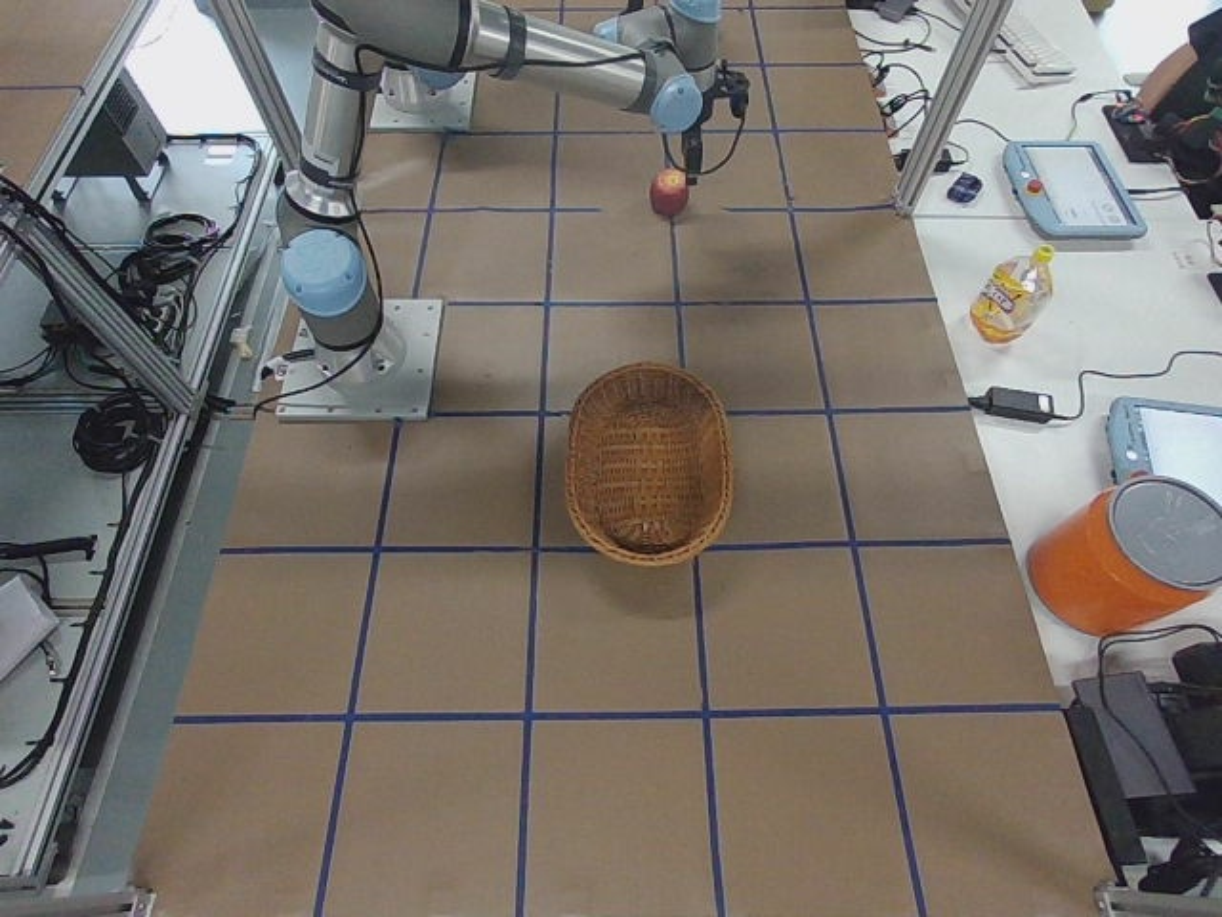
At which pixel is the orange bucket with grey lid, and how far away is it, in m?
(1125, 556), 0.919 m
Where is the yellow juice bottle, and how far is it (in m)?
(1018, 289), 1.248 m
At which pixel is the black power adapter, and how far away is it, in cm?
(1028, 405), 125.4 cm
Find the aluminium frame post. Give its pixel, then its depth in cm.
(967, 69), 113.9 cm
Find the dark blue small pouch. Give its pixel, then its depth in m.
(963, 191), 1.517 m
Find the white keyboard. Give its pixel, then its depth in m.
(1037, 67), 1.709 m
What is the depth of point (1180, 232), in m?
1.485
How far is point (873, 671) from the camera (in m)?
0.971
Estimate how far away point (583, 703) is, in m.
0.951
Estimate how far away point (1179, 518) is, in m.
0.934
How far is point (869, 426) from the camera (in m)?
1.159
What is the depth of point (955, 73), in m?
1.161
